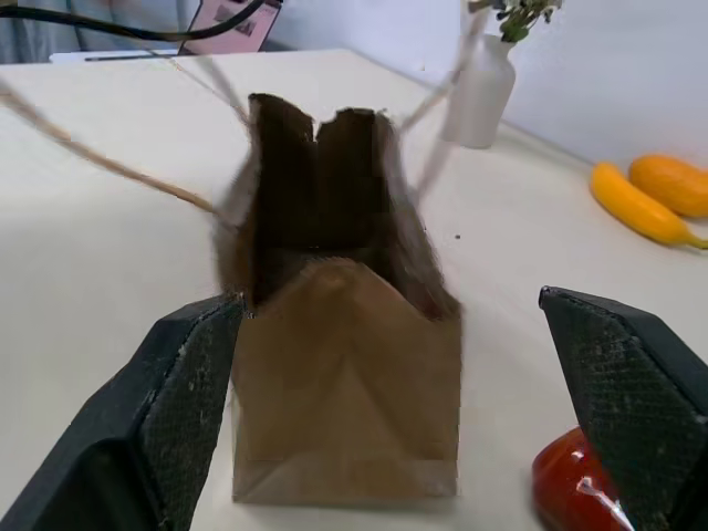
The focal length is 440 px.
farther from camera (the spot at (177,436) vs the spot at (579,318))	spot at (579,318)
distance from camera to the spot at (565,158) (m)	0.61
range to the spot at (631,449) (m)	0.07
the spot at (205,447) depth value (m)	0.08
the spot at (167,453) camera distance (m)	0.06
